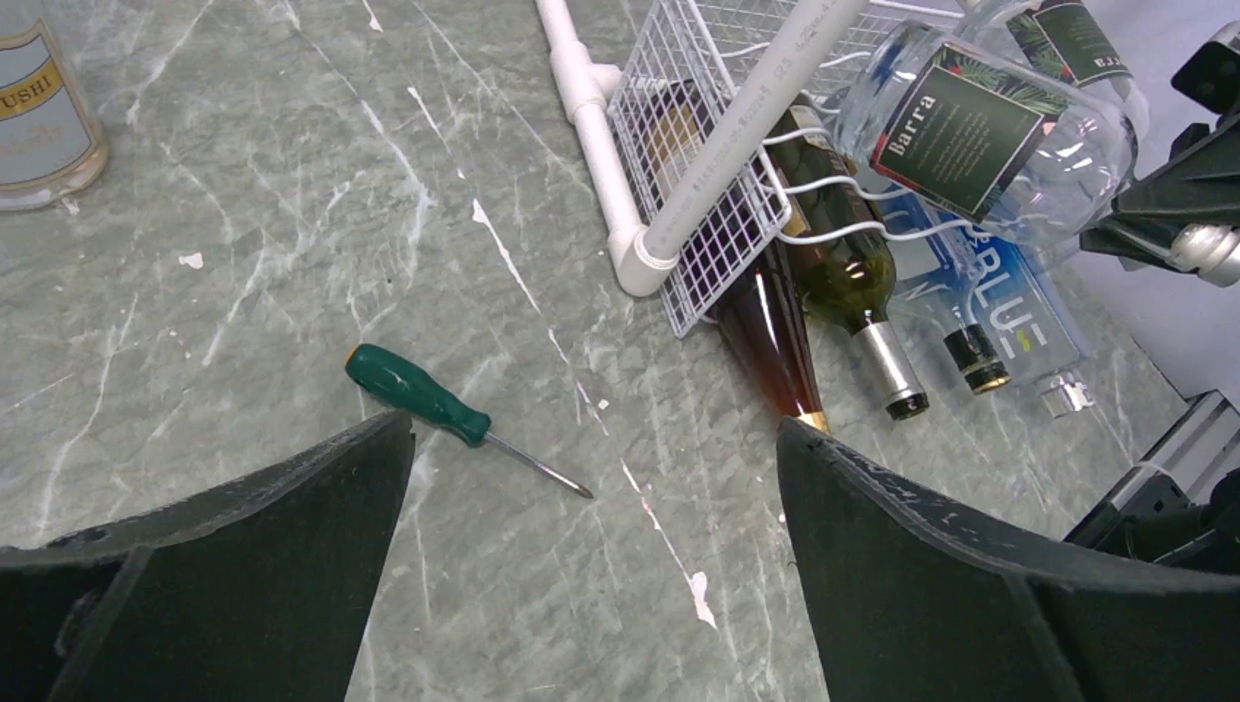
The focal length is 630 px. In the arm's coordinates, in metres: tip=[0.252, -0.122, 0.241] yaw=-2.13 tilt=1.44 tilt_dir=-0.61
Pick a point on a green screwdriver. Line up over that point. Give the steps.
Green screwdriver: pixel (417, 392)
Where the gripper would land: (466, 596)
Offset right in the picture ≈ -0.044 m
Offset up in the picture ≈ 0.101 m
Picture right, in the arm's axes = (cos(yaw), sin(yaw)) = (cos(-2.13), sin(-2.13)) = (-0.531, -0.848)
Picture up, in the arm's axes = (-sin(yaw), cos(yaw)) = (0.848, -0.531)
Move = offset right · picture right + offset up · picture up = -0.044 · (-0.531, -0.848) + 0.101 · (0.848, -0.531) = (0.109, -0.016) m
Target = tip + move = (0.252, -0.122) + (0.109, -0.016) = (0.361, -0.138) m
Distance to move = √(0.109² + (-0.016)²) = 0.110 m
Lined up to begin with (within 0.02 m)? 0.110 ≥ 0.02, so no
